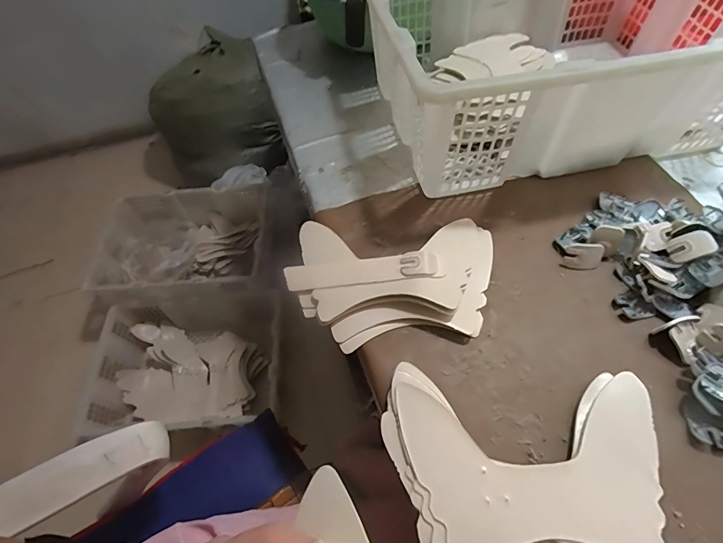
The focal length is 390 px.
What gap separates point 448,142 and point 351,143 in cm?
20.2

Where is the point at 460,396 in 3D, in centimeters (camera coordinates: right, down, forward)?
(9.5, 12.0, 37.7)

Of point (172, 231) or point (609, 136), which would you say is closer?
point (609, 136)

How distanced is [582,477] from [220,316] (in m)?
1.022

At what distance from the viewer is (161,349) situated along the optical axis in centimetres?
112.1

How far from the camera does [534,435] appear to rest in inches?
13.85

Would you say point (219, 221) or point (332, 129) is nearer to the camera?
point (332, 129)

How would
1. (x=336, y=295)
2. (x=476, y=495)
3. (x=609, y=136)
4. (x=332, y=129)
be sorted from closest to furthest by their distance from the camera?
1. (x=476, y=495)
2. (x=336, y=295)
3. (x=609, y=136)
4. (x=332, y=129)

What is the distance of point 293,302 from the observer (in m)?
1.068

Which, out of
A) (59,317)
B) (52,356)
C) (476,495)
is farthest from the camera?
(59,317)

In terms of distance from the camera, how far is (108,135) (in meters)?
1.758

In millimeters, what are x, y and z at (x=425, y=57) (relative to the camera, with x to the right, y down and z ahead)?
(111, -371, 684)

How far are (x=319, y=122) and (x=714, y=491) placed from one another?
2.068 feet

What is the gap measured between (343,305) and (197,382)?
85.5 centimetres

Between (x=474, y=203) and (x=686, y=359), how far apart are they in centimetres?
27.3

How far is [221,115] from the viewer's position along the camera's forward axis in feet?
4.275

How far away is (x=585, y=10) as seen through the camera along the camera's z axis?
2.187ft

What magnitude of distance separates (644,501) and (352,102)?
62.2cm

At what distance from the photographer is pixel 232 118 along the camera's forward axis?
1.308 meters

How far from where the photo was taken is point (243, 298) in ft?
3.588

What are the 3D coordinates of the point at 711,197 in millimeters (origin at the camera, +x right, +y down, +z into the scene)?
(441, -93, 497)

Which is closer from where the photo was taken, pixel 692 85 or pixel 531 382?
pixel 531 382

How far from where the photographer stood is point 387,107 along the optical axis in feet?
2.097
